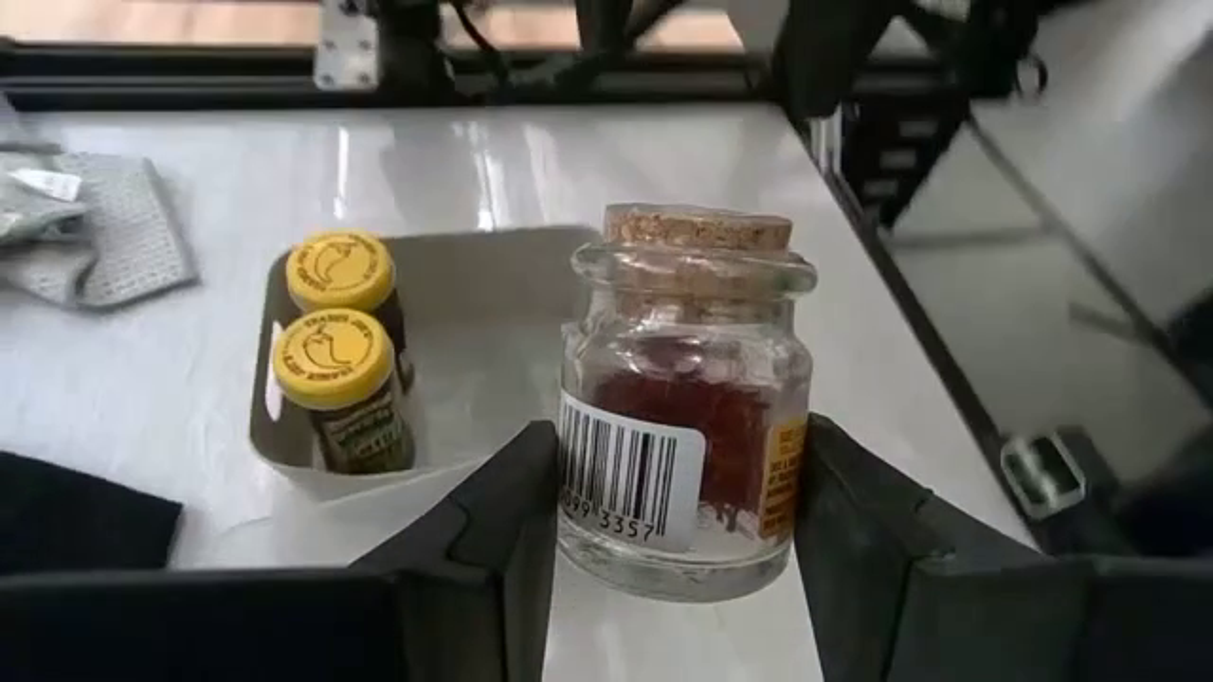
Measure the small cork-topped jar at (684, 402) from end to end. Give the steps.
True span ≈ 5.5 cm
Edge pixels: (669, 597), (699, 208)
Span in pixels = √((699 − 669)² + (597 − 208)²) = 390 px
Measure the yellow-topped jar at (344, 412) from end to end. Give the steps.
True span ≈ 8.2 cm
Edge pixels: (324, 311), (356, 473)
Span in pixels = √((356 − 324)² + (473 − 311)²) = 165 px
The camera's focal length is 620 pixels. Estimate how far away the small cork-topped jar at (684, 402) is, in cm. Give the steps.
Depth = focal length × true span / span in pixels = 620 × 5.5 / 390 = 8.7 cm
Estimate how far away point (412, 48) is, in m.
0.524
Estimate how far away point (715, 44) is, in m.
0.683
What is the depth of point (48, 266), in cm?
39.5
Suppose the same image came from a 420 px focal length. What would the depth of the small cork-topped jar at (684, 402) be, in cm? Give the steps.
Depth = focal length × true span / span in pixels = 420 × 5.5 / 390 = 5.9 cm
